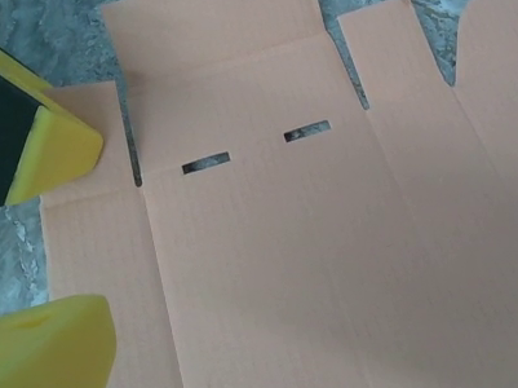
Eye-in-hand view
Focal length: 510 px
Question: Ignoring left-right and up-down, how far ahead of the fingers along the gripper's axis is the paper box seen at [297, 240]?
Answer: 9.5 centimeters.

Question: Is the paper box seen at [297, 240] further left than the gripper is?
Answer: Yes.

